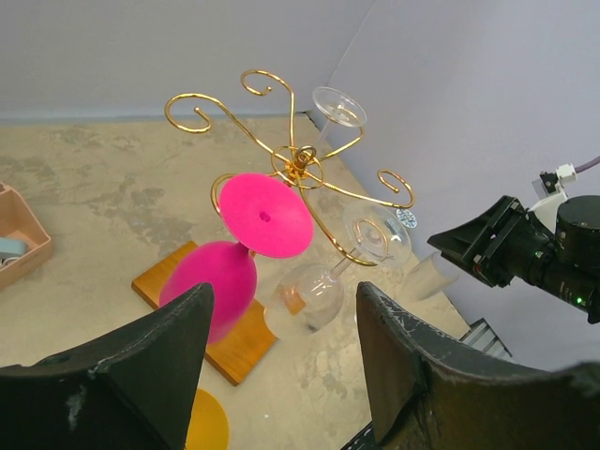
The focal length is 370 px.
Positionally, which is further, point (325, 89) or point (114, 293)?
point (114, 293)

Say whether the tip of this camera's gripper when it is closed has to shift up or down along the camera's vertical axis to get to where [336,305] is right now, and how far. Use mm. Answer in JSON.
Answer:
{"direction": "down", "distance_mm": 54}

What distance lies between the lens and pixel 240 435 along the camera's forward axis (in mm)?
484

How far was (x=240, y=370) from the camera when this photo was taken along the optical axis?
515 millimetres

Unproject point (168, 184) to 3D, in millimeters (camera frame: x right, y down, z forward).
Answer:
(-255, -82, 679)

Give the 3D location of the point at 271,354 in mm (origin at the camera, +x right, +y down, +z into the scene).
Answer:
(-52, 198, 571)

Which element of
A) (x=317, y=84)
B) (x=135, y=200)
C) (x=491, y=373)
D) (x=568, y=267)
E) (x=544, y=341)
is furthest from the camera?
(x=317, y=84)

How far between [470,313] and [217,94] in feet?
2.584

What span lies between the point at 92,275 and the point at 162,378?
0.507 metres

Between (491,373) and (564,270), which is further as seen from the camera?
(564,270)

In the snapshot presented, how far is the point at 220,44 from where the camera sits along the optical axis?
2.431 ft

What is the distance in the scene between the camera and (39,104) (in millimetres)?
633

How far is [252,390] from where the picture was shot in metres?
0.525

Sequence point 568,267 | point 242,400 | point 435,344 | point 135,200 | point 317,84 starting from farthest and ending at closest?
point 317,84 → point 135,200 → point 242,400 → point 568,267 → point 435,344

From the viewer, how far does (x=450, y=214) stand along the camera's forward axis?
0.856 m

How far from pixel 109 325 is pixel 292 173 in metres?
0.342

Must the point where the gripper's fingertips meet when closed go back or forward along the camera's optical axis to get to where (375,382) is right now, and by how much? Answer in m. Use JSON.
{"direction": "back", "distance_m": 0.037}

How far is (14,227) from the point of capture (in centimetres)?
48.1

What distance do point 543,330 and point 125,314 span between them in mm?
796

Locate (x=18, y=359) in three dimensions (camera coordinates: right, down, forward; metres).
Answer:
(-0.338, 0.155, 0.425)

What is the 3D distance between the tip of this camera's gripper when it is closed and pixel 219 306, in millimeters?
172

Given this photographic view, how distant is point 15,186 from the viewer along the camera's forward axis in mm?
544

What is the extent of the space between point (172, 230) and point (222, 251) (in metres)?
0.353

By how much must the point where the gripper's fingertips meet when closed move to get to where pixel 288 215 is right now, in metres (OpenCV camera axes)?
(-0.004, -0.035, 0.129)

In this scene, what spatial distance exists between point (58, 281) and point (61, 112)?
1.149ft

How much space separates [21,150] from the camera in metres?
0.583
